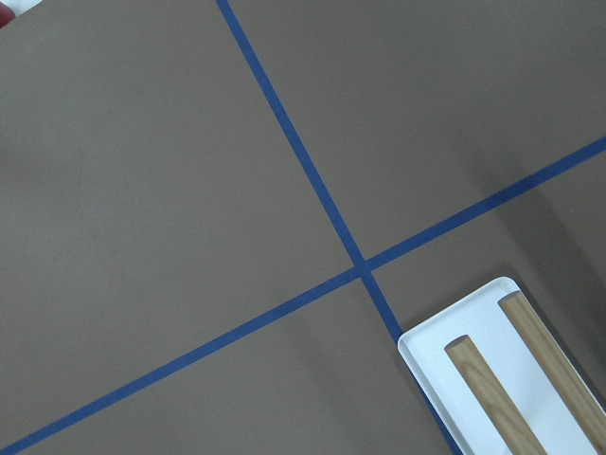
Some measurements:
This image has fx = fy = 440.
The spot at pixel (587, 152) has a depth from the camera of 35 centimeters.
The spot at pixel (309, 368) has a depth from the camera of 37 centimeters.
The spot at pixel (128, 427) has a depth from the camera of 40 centimeters.
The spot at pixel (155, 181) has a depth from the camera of 42 centimeters.
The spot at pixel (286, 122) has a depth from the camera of 40 centimeters.
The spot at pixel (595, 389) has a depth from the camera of 33 centimeters.
